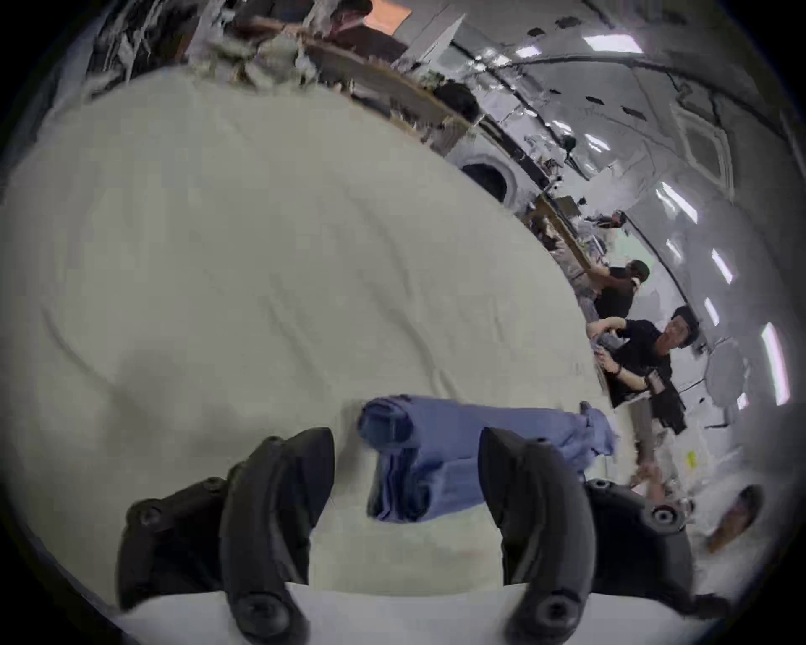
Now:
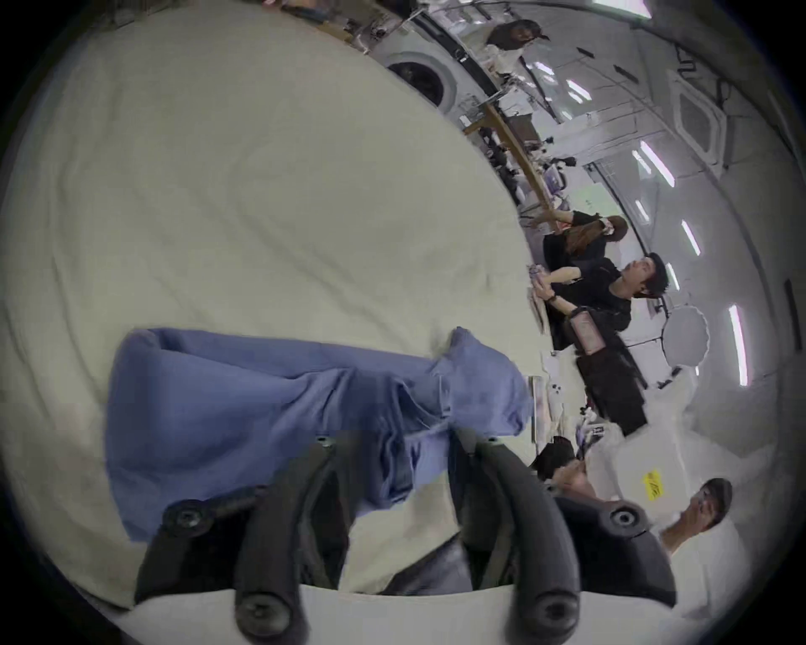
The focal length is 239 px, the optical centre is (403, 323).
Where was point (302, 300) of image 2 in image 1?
[533, 387]
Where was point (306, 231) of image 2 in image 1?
[525, 350]
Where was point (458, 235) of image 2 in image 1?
[560, 333]
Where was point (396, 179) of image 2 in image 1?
[533, 302]
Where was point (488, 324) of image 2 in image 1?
[581, 392]
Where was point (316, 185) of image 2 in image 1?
[518, 320]
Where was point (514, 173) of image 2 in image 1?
[556, 240]
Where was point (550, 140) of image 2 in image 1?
[583, 201]
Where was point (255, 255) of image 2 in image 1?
[518, 366]
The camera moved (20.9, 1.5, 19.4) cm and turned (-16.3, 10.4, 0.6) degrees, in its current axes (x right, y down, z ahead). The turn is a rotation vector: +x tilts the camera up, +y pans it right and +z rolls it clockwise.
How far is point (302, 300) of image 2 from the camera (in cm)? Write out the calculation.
Same point in image 1: (533, 387)
Lens distortion: too large to triangulate
Depth by eye ≈ 16.7 cm
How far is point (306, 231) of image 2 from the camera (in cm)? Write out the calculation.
Same point in image 1: (525, 350)
Lens distortion: too large to triangulate
Depth by eye ≈ 18.0 cm
